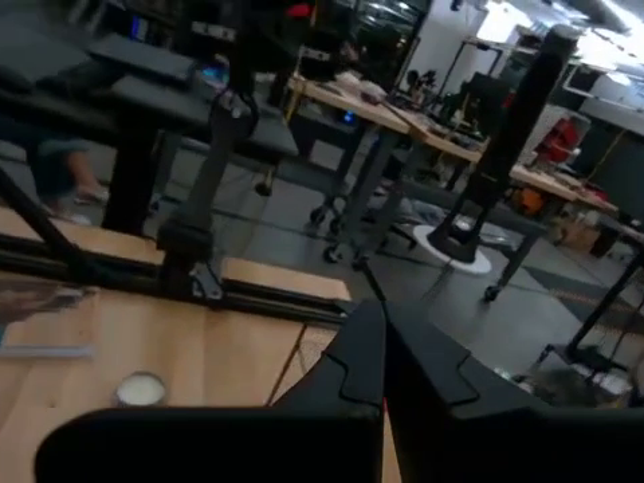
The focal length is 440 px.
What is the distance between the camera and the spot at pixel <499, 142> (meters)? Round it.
1.79 meters
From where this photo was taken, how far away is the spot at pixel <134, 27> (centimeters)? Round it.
352 centimeters
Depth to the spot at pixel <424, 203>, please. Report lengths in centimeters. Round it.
290 centimeters
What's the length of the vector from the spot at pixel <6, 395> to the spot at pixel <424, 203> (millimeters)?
2634 millimeters
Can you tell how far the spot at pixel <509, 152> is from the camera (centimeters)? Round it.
179 centimeters
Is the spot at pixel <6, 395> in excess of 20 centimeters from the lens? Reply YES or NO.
YES
